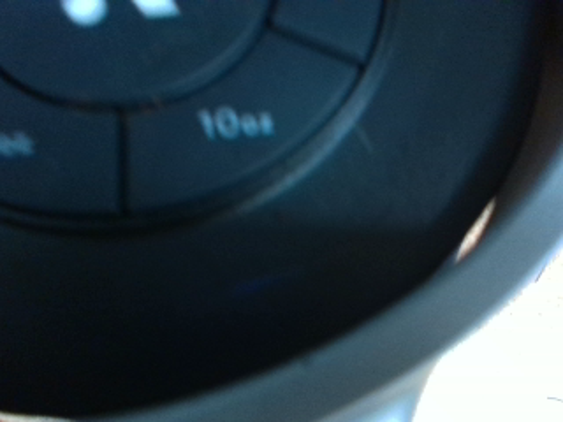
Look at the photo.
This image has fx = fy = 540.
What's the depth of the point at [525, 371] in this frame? 35.4cm.
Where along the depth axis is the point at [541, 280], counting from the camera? 36.9cm.
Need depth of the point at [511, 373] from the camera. 35.3cm.
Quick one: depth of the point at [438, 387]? 35.1cm.
